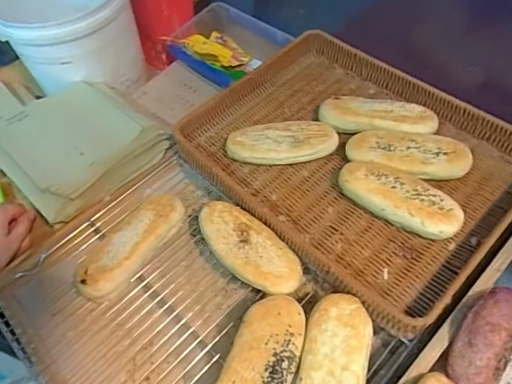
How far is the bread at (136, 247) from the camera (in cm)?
51.1
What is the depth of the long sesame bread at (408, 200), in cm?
50.8
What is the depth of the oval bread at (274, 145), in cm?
57.8
